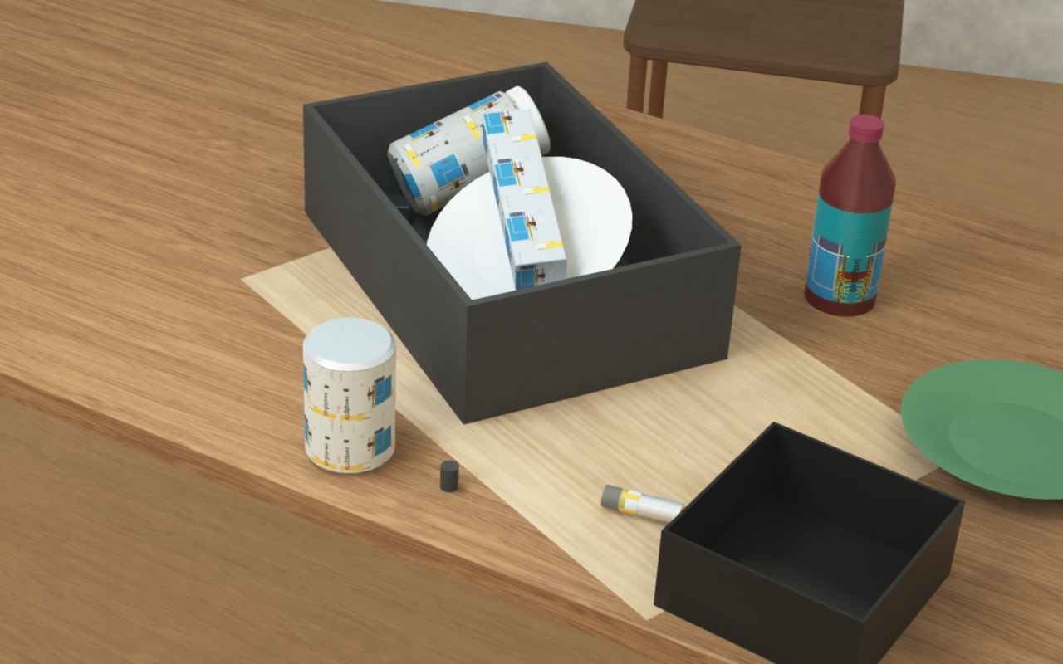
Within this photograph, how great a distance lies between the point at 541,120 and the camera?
1.904 m

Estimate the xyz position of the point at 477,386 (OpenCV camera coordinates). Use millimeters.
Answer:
(-46, 46, 1675)

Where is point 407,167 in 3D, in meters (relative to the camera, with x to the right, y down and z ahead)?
(-0.117, -0.155, 1.881)

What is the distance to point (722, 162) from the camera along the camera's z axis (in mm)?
2098

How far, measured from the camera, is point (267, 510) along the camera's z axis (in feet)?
9.438

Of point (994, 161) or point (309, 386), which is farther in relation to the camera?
point (994, 161)

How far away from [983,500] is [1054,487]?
0.060 metres

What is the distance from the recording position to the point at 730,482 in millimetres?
1550

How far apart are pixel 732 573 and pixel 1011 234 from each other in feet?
2.300

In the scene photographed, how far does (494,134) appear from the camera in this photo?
1823mm

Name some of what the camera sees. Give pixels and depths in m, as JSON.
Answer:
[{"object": "bin", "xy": [810, 546], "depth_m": 1.574}, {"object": "battery", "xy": [640, 504], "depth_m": 1.589}]

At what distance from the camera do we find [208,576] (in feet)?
9.026

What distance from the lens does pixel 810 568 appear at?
155.1 cm

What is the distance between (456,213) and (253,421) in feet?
0.955

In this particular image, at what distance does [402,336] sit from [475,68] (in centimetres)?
56.0

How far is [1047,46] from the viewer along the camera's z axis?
4.119 m

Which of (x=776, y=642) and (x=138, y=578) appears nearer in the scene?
(x=776, y=642)

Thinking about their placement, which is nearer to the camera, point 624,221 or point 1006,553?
point 1006,553
